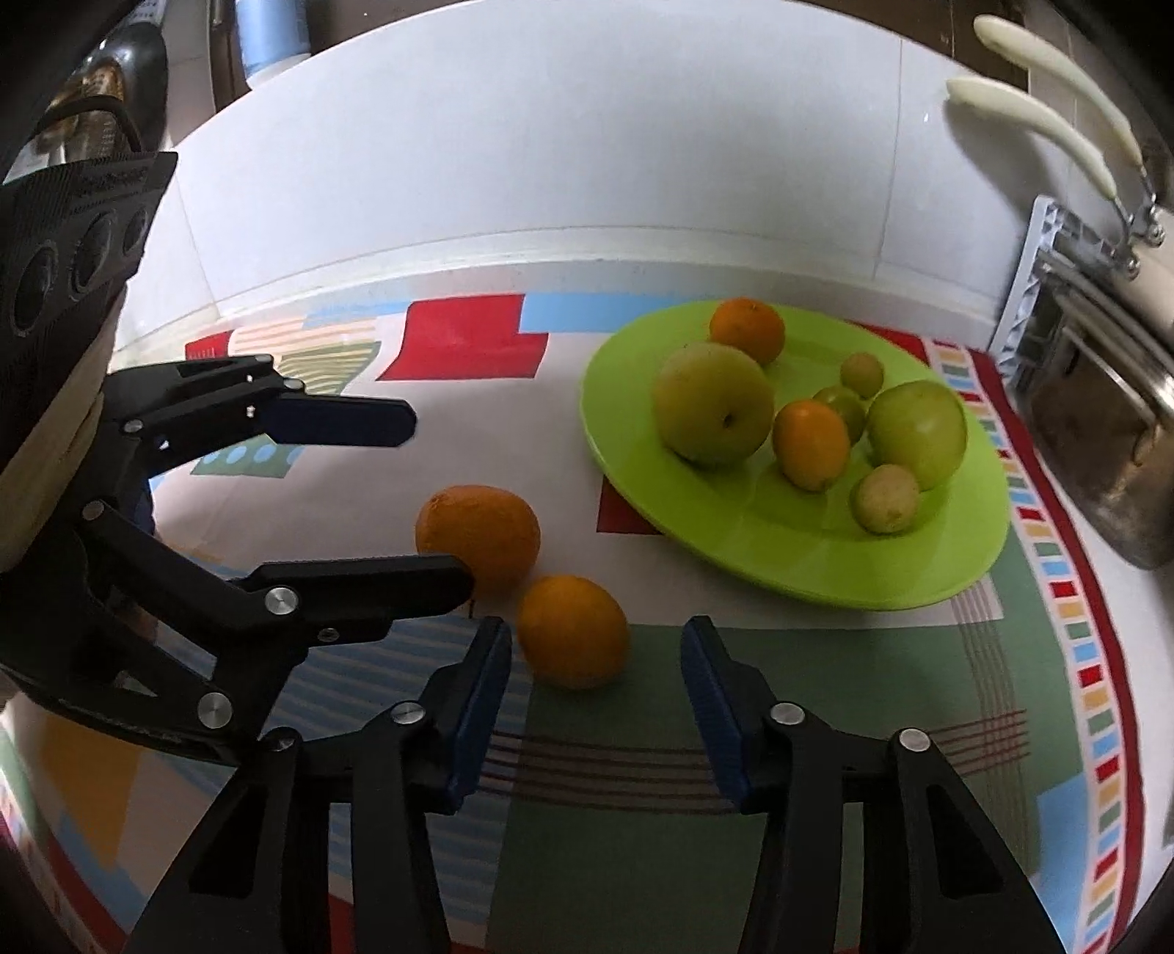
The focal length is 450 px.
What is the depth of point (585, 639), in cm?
11.5
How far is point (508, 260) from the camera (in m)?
0.273
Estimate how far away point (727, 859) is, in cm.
9.1
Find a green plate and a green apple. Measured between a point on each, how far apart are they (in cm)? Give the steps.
Green plate: at (792, 541), depth ~ 14.9 cm
Green apple: at (711, 392), depth ~ 15.7 cm
Difference across the image ~ 6.1 cm
Depth difference = 15.7 - 14.9 = 0.8 cm
Distance = sqrt(difference across the image**2 + depth difference**2) = sqrt(6.1**2 + 0.8**2) = 6.2 cm
